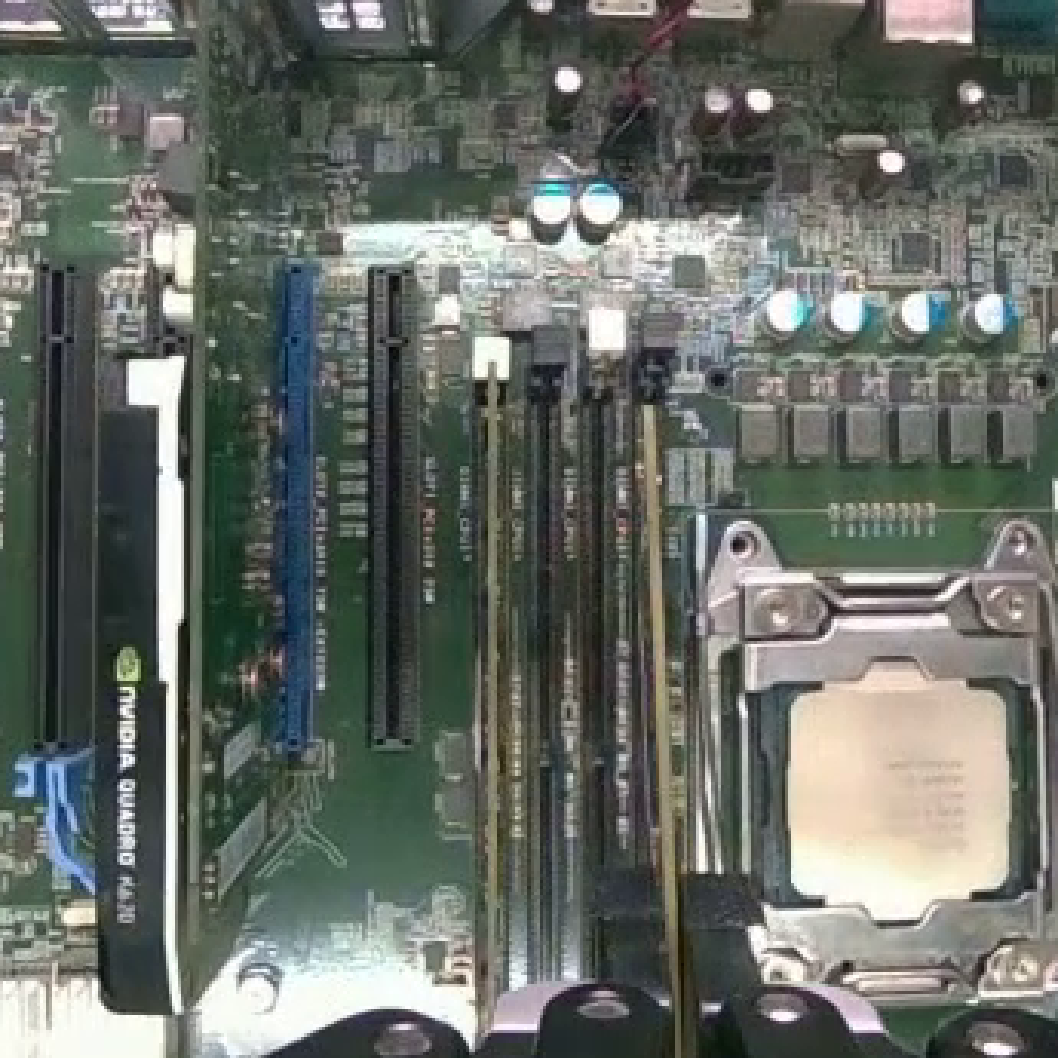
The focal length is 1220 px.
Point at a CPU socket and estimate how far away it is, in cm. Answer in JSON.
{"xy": [884, 716], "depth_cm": 23.2}
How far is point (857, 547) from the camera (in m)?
0.240
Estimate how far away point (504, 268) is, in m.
0.238
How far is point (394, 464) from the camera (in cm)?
23.2
